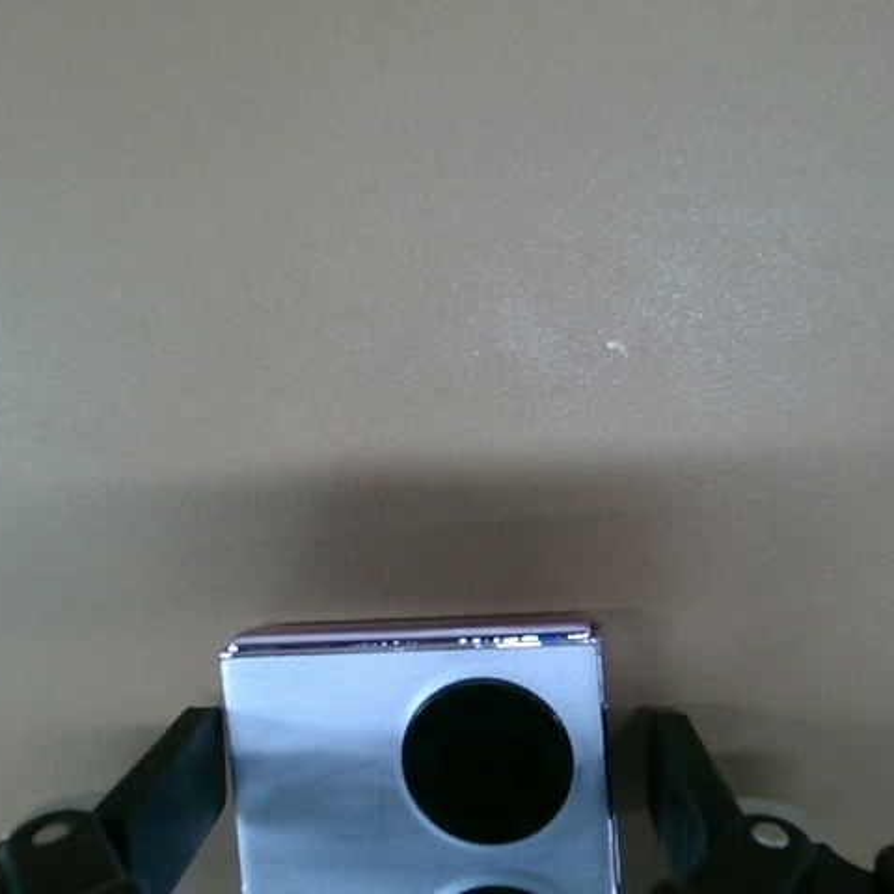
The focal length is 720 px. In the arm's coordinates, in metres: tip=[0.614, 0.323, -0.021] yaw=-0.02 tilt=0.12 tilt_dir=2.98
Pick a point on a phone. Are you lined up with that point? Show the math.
Phone: pixel (319, 755)
Going straight down, the gripper lands at: (439, 728)
Error right in the image ~ -0.017 m
Error up in the image ~ 0.007 m (measured in the arm's xy plane; from this camera angle, the point appears below the landing spot)
Image right, in the arm's axes = (cos(yaw), sin(yaw)) = (cos(-0.02), sin(-0.02)) = (1.000, -0.020)
Image up, in the arm's axes = (-sin(yaw), cos(yaw)) = (0.020, 1.000)
Move = error right * image right + error up * image up = -0.017 * (1.000, -0.020) + 0.007 * (0.020, 1.000) = (-0.017, 0.007) m
Goal = tip + move = (0.614, 0.323) + (-0.017, 0.007) = (0.597, 0.330) m
Length of the move = sqrt((-0.017)**2 + 0.007**2) = 0.018 m
Lined up (within 0.02 m)? 0.018 < 0.02, so yes
